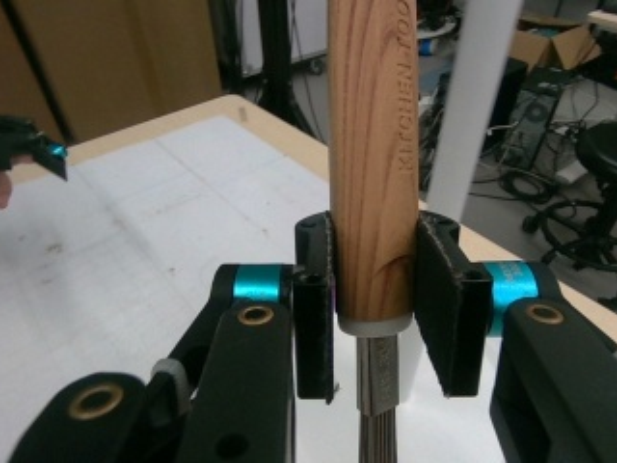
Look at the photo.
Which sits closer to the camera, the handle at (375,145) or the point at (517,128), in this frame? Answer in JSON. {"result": "handle at (375,145)"}
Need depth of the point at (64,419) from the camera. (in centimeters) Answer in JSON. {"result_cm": 5.0}
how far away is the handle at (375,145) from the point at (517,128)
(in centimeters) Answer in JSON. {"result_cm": 179.4}
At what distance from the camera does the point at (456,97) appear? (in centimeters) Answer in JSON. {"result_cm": 17.1}
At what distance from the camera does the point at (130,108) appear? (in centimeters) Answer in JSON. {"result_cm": 190.5}
